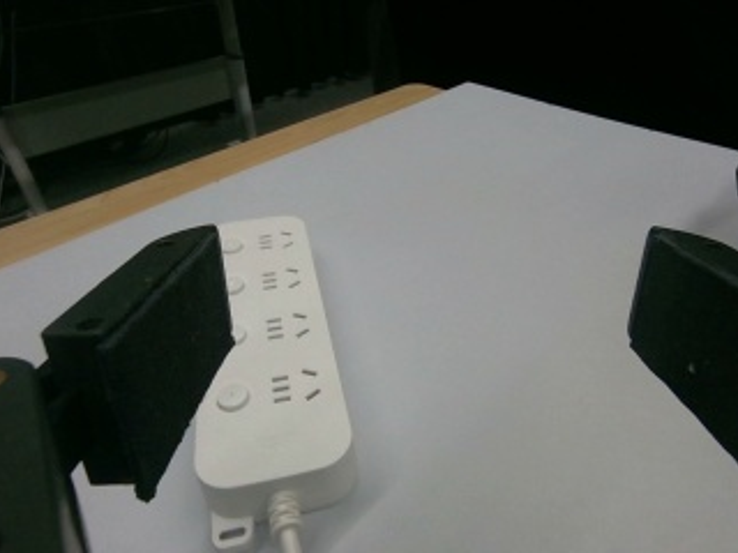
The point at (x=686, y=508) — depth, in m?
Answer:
0.216 m
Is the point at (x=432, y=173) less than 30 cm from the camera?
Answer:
no
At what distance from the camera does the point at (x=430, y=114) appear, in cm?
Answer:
62.8 cm
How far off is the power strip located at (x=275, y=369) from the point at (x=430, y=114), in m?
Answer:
0.469 m
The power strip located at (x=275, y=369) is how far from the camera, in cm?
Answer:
25.2 cm
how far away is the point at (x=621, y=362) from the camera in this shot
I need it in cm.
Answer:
28.6 cm
